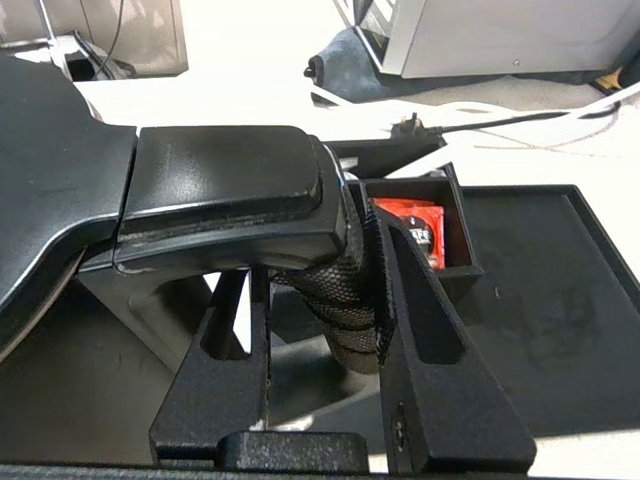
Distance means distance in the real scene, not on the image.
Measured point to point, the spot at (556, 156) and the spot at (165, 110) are 474 mm apart.
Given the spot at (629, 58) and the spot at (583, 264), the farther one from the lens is the spot at (629, 58).
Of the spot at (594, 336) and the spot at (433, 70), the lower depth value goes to the spot at (594, 336).
